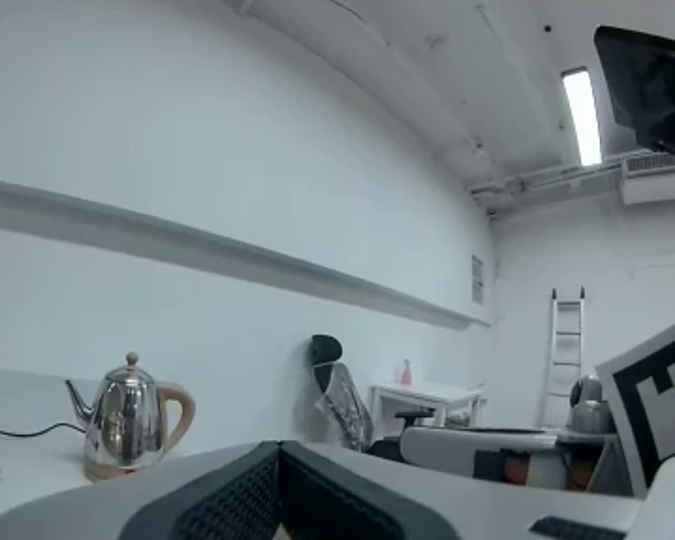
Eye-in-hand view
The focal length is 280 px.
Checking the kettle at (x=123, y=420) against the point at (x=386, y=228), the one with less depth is the kettle at (x=123, y=420).
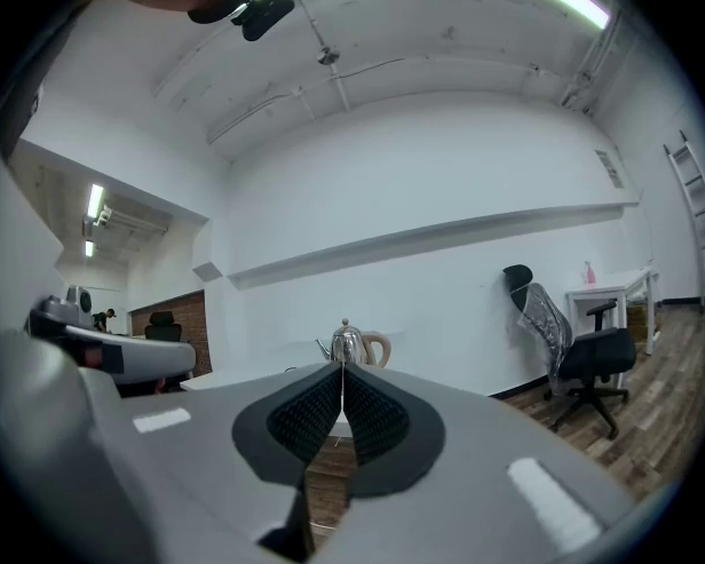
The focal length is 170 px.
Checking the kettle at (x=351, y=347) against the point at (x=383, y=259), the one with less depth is the kettle at (x=351, y=347).
